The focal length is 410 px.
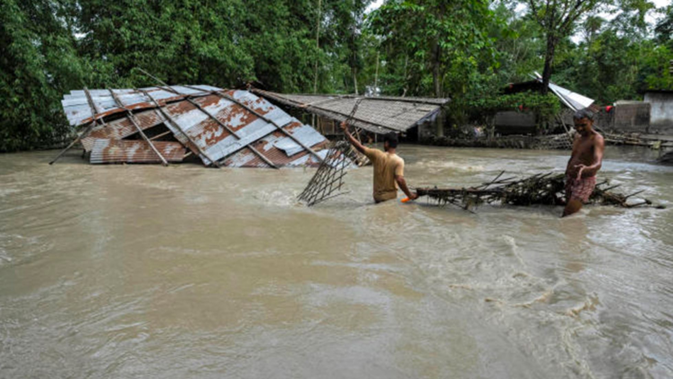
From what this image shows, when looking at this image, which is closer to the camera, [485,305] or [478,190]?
[485,305]

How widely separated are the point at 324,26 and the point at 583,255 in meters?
19.7

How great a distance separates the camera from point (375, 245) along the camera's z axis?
4129mm

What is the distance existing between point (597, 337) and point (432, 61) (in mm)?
14740

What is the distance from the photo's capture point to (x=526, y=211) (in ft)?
17.8

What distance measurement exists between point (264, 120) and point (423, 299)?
871cm

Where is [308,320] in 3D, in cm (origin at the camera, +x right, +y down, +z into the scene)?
(-18, 83, 259)

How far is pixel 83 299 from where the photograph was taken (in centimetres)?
284

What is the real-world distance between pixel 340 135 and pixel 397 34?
8292 millimetres

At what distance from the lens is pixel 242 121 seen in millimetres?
10719

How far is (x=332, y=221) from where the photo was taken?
5.05 metres

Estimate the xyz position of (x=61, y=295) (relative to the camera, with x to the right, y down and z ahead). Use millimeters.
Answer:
(-1936, 749, 2887)

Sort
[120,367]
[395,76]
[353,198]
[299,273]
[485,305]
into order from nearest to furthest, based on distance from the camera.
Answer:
[120,367] < [485,305] < [299,273] < [353,198] < [395,76]

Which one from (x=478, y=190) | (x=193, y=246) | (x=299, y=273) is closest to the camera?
(x=299, y=273)

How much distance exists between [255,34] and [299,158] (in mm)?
9547

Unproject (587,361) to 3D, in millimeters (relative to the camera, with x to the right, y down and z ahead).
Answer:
(1302, 893, 2125)

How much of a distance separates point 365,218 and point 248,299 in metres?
2.46

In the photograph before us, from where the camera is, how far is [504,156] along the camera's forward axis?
13.1m

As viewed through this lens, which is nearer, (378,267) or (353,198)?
(378,267)

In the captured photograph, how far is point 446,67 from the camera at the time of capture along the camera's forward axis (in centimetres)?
1600

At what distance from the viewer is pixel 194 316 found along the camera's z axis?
8.61ft

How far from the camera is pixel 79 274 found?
3.28 m

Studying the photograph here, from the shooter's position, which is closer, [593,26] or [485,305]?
[485,305]
